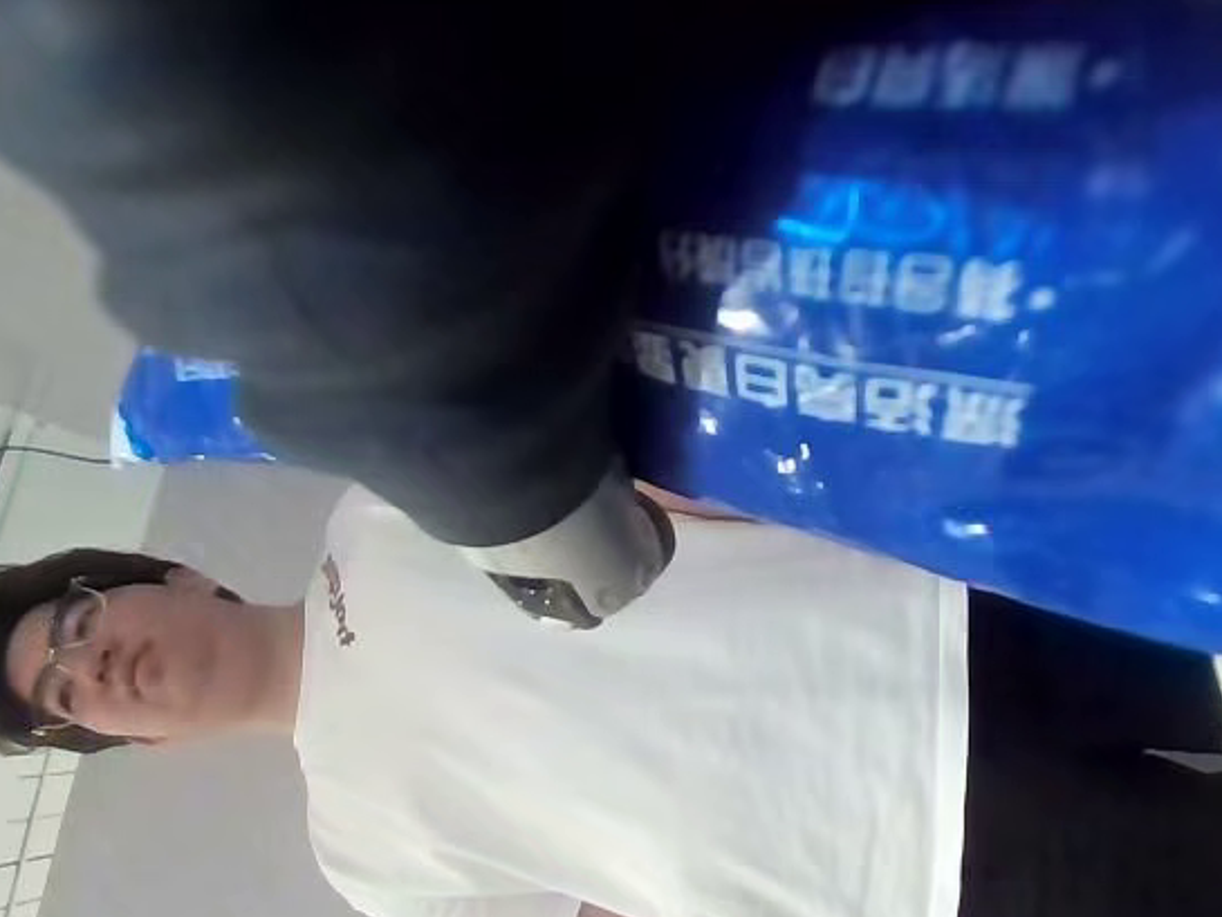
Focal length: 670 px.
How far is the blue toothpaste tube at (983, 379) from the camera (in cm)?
6.3
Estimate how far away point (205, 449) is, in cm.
12.7
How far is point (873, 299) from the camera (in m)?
0.07
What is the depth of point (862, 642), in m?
0.52
